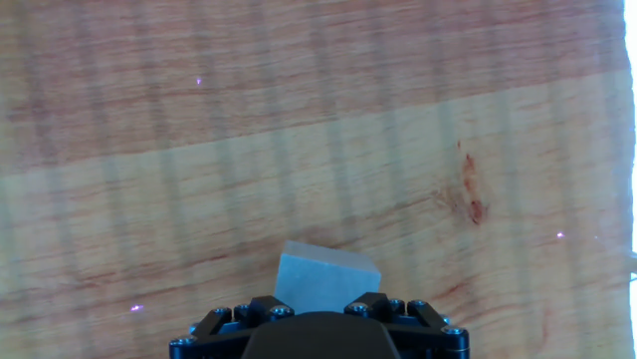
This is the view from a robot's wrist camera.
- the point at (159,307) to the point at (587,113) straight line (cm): 33.5
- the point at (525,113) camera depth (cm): 31.9
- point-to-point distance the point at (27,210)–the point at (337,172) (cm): 22.0
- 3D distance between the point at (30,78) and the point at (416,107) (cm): 26.9
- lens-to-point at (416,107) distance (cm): 31.7
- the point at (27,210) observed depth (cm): 31.6
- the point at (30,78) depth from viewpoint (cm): 31.0
